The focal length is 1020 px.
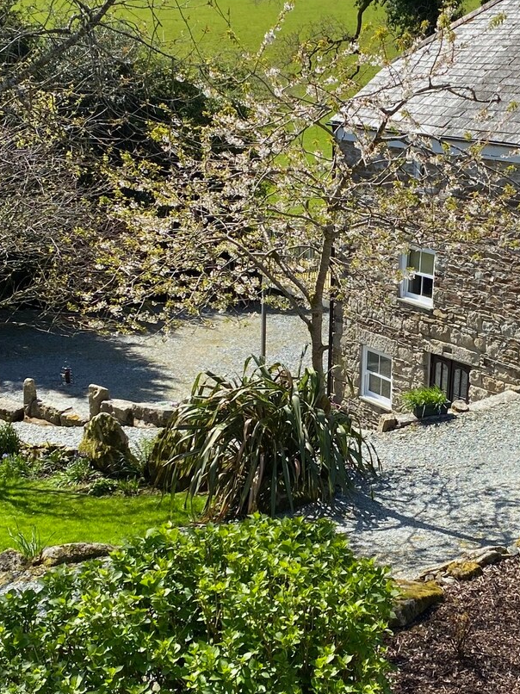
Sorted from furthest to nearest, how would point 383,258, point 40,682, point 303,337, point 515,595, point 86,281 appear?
1. point 303,337
2. point 86,281
3. point 383,258
4. point 515,595
5. point 40,682

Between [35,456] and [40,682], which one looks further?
[35,456]

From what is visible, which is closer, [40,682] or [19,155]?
[40,682]

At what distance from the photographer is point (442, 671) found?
6.42m

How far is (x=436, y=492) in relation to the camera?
36.8 feet

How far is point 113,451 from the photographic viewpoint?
1303 centimetres

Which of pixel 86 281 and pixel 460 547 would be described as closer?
pixel 460 547

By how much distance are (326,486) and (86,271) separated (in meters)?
7.92

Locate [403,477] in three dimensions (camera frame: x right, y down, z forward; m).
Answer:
(1.69, 1.54, 11.84)

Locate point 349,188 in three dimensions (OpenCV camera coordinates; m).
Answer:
(1.01, -1.78, 11.52)

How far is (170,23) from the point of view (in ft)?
116

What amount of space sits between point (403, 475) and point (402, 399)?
5.44 m

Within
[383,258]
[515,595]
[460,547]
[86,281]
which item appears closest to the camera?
[515,595]

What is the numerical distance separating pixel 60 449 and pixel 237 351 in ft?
35.9

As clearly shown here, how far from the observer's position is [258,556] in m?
5.87

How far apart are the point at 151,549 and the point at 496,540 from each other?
15.2ft

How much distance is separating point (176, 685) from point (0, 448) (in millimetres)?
9638

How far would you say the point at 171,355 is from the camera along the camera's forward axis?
79.5 feet

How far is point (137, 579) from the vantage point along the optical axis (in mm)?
5667

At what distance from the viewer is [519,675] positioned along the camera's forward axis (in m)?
6.31

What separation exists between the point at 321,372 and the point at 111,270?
15.3ft

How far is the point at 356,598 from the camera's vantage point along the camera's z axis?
5.57 metres

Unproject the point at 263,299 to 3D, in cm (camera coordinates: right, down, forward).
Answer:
(5, -67, 1449)
